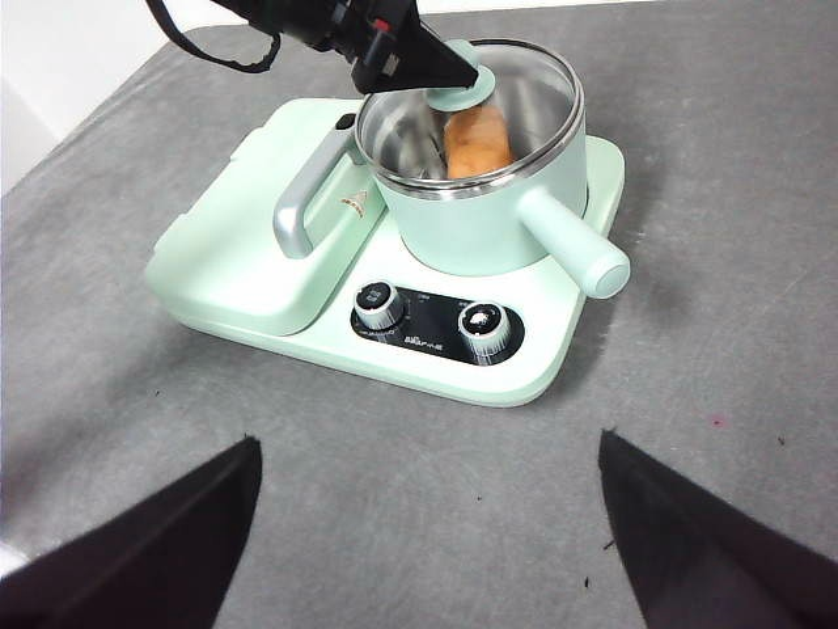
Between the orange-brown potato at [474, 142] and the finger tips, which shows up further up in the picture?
The orange-brown potato at [474, 142]
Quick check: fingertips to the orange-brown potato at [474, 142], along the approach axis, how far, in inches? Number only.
12.5
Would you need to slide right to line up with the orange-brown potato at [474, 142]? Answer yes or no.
Yes
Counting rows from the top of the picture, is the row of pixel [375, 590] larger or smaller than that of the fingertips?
Larger
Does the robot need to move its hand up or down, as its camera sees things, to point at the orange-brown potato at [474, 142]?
up
